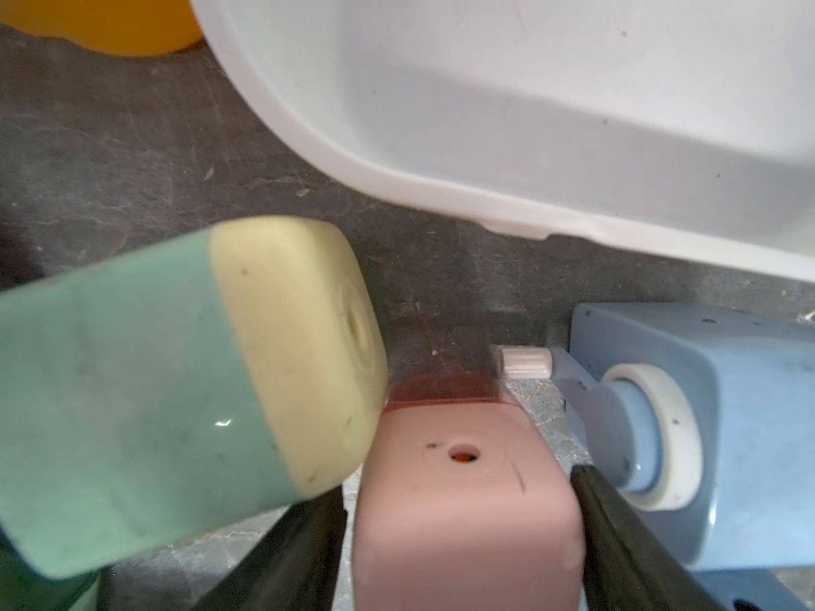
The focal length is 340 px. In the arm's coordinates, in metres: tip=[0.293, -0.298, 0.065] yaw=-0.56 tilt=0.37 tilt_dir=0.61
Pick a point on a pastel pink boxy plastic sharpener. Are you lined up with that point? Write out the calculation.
Pastel pink boxy plastic sharpener: at (461, 529)
Spot straight below the gripper: (452, 489)
Gap right in the picture ≈ -0.002 m
Gap up in the picture ≈ 0.008 m (measured in the arm's xy plane; from this camera angle, the point appears below the landing spot)
Picture right, in the arm's axes = (cos(yaw), sin(yaw)) = (cos(-0.56), sin(-0.56)) = (0.847, -0.531)
Picture up, in the arm's axes = (-sin(yaw), cos(yaw)) = (0.531, 0.847)
Move = gap right · picture right + gap up · picture up = -0.002 · (0.847, -0.531) + 0.008 · (0.531, 0.847) = (0.003, 0.008) m
Target = tip + move = (0.293, -0.298) + (0.003, 0.008) = (0.296, -0.290) m
Distance to move = √(0.003² + 0.008²) = 0.009 m
Lined up (within 0.02 m)? 0.009 < 0.02, so yes
